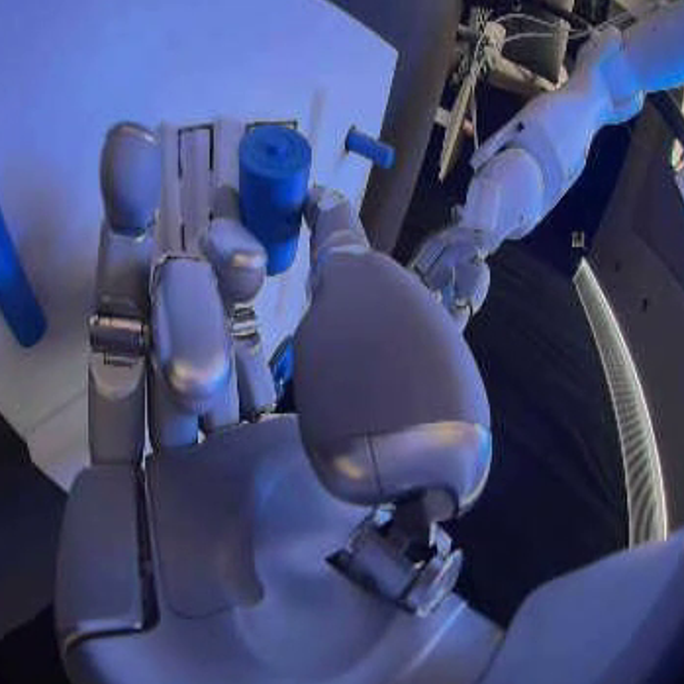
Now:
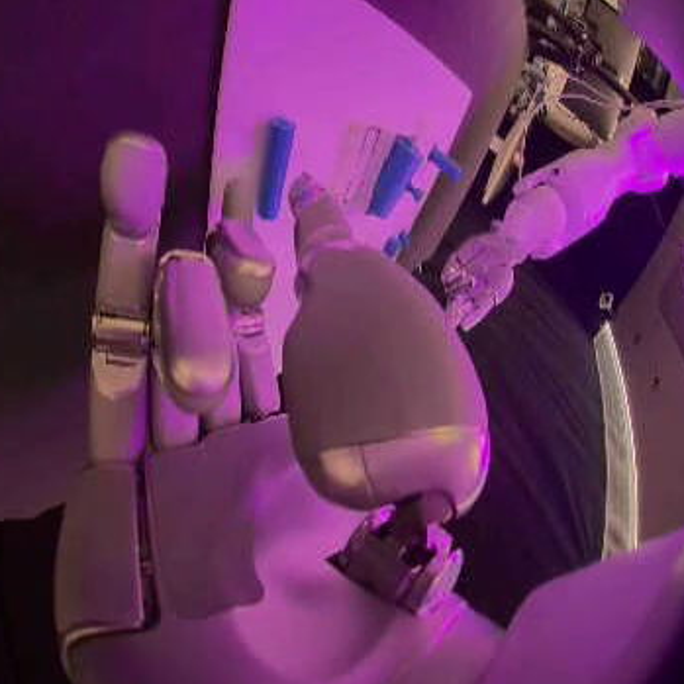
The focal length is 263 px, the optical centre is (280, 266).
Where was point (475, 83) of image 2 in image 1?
[401, 41]
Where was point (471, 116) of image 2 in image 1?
[405, 85]
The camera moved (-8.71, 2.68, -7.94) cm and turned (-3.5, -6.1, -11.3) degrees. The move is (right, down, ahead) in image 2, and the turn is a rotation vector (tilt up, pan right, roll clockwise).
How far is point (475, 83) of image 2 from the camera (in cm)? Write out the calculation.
Same point in image 1: (401, 41)
Lens distortion: too large to triangulate
Depth ~ 30.3 cm
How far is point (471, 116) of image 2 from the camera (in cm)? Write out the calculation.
Same point in image 1: (405, 85)
Lens distortion: too large to triangulate
Depth ~ 36.4 cm
